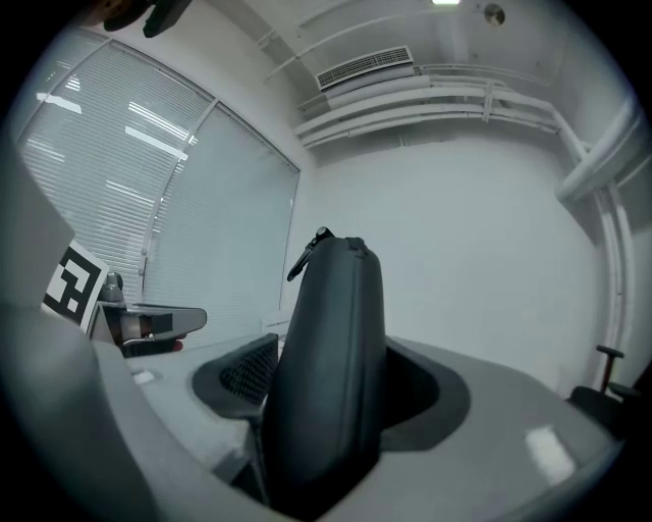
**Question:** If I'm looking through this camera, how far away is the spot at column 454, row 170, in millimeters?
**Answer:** Roughly 1072 millimeters from the viewpoint.

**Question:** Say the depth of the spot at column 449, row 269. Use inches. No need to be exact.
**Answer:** The camera is 40 inches from the spot at column 449, row 269.

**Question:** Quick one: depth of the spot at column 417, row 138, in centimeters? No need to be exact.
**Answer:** Its depth is about 128 centimeters.

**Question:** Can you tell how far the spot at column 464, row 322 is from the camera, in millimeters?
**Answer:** Close to 899 millimeters.

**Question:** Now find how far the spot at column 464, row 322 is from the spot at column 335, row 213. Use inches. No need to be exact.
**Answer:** It comes to 60 inches.

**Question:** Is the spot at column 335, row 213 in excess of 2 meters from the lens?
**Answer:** no

